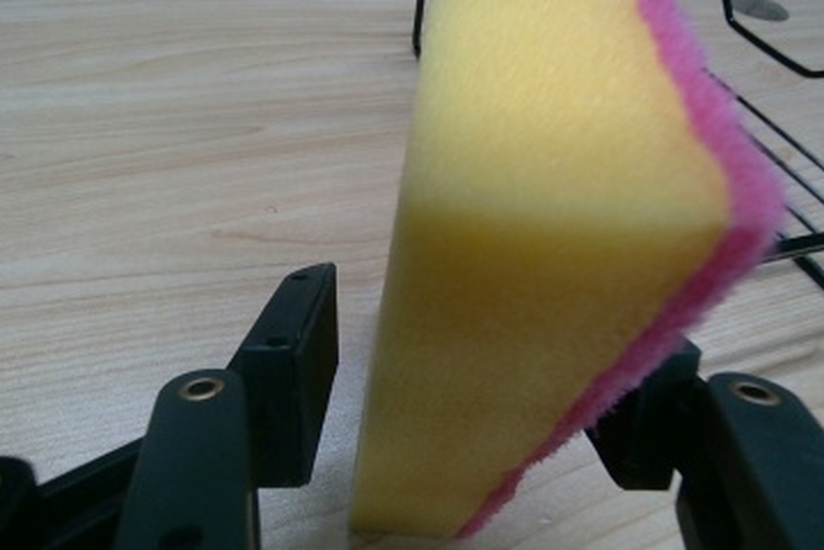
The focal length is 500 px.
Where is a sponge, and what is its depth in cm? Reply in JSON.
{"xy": [589, 211], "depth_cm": 3.9}
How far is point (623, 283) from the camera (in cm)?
4.3
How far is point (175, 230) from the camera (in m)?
0.171
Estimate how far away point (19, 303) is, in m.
0.147
